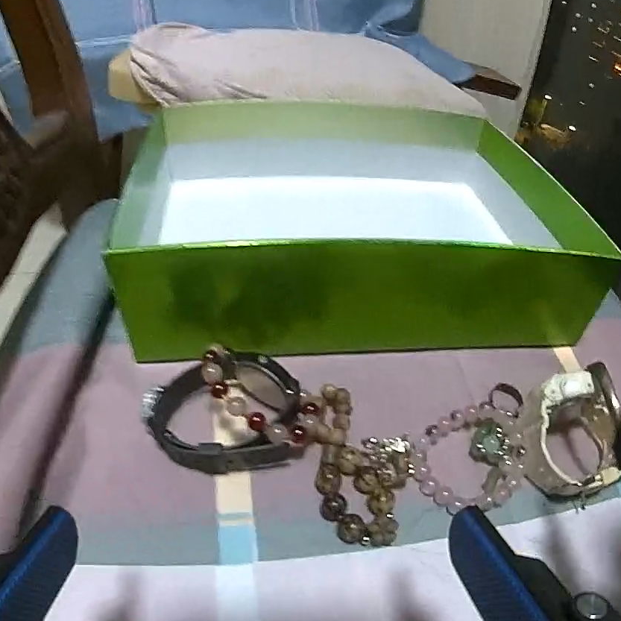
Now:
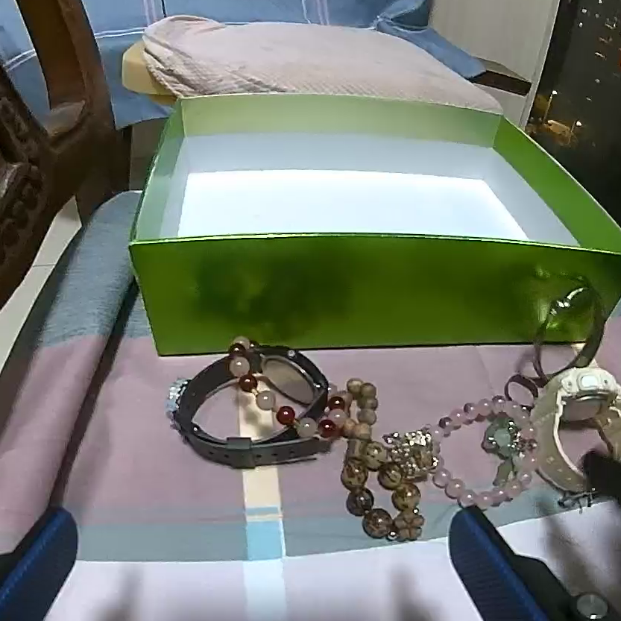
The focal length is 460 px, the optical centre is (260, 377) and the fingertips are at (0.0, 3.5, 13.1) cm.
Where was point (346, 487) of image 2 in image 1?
[319, 492]
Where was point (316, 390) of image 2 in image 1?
[288, 396]
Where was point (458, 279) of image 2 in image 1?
[437, 284]
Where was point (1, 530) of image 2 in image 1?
out of view
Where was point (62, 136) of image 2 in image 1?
[43, 146]
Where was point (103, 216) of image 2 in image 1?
[85, 224]
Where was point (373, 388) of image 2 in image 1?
[348, 394]
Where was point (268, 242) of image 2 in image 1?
[244, 250]
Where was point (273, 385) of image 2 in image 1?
[248, 391]
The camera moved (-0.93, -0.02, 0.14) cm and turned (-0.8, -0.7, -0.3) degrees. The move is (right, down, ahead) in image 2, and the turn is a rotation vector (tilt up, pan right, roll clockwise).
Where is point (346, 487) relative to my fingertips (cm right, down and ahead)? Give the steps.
Same point in image 1: (319, 492)
Lens distortion: small
Corrected for the turn = (319, 492) rotated by (0.8, 0.7, 0.3) degrees = (324, 486)
Shift in x = 324 − 346 = -22 px
Pixels from centre = 324 − 260 = 64 px
Depth = (focal length × move right − pixels from centre × move ahead) ÷ shift = (460 × (-0.93) − 64 × 0.14) ÷ (-22) = (-427.8 − 8.96) ÷ (-22) = -436.76 ÷ (-22) = 19.9 cm
Right of the camera ≈ 3.8 cm
Down from the camera ≈ 4.9 cm
Offset = (right, down, depth) − fingertips = (3.8, 4.9, 19.9) − (0.0, 3.5, 13.1) = (3.8, 1.4, 6.8) cm
Would the fingertips close on that exact spot? no
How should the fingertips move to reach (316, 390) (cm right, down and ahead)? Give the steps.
Same point in image 1: (288, 396)
Lens distortion: small
Corrected for the turn = (288, 396) rotated by (0.8, 0.7, 0.3) degrees = (294, 390)
Shift in x = 294 − 316 = -22 px
Pixels from centre = 294 − 260 = 34 px
Depth = (focal length × move right − pixels from centre × move ahead) ÷ shift = (460 × (-0.93) − 34 × 0.14) ÷ (-22) = (-427.8 − 4.76) ÷ (-22) = -432.56 ÷ (-22) = 19.7 cm
Right of the camera = (x − centre x) × depth ÷ focal length = (316 − 260) × 19.7 ÷ 460 = 2.4 cm
Down from the camera = (y − centre y) × depth ÷ focal length = (390 − 377) × 19.7 ÷ 460 = 0.6 cm
Offset = (right, down, depth) − fingertips = (2.4, 0.6, 19.7) − (0.0, 3.5, 13.1) = (2.4, -2.9, 6.6) cm
Would the fingertips close on that exact spot? no
